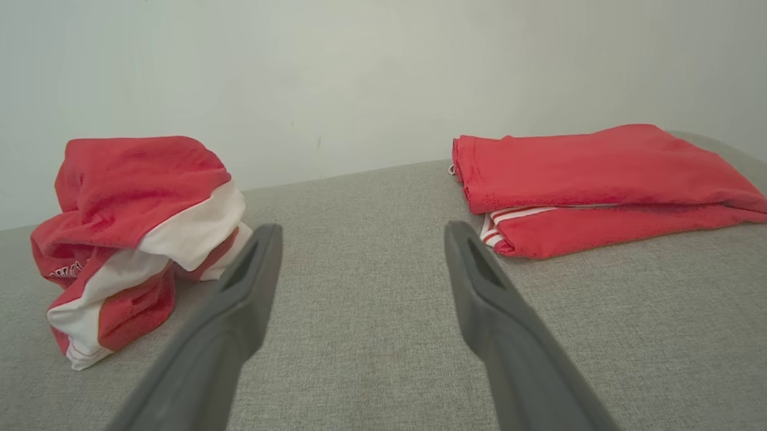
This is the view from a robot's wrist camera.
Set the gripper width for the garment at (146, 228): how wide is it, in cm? Maybe 14.9 centimeters.
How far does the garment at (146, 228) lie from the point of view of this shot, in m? Looks like 0.237 meters.
